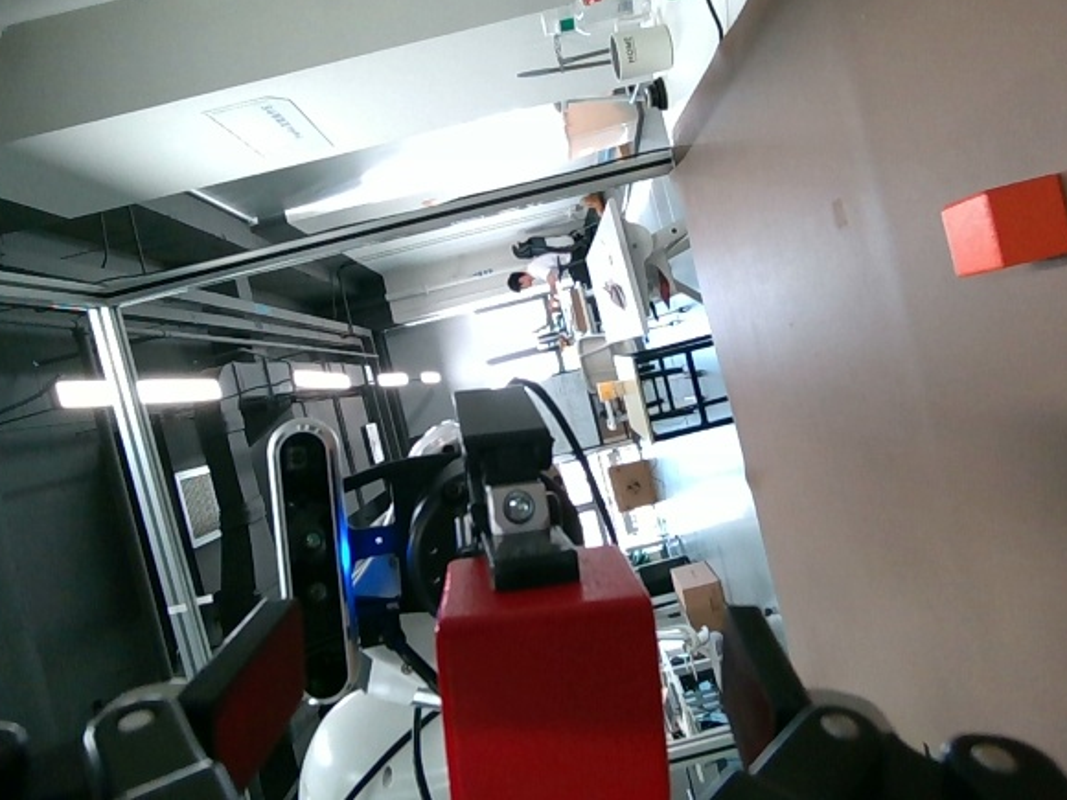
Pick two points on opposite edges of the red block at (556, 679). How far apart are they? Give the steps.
Real size: about 4.4 cm
Opposite edges: (442, 690), (656, 671)
Size in pixels = sqrt((656 - 442)^2 + (690 - 671)^2) = 215 px
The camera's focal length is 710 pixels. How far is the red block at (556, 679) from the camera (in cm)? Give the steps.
Distance = focal length * real size / size in pixels = 710 * 4.4 / 215 = 14.5 cm
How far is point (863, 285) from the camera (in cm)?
74.0
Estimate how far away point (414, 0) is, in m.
2.640
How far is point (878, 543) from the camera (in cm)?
85.9
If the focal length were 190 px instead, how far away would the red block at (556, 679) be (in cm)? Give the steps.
Distance = focal length * real size / size in pixels = 190 * 4.4 / 215 = 3.9 cm
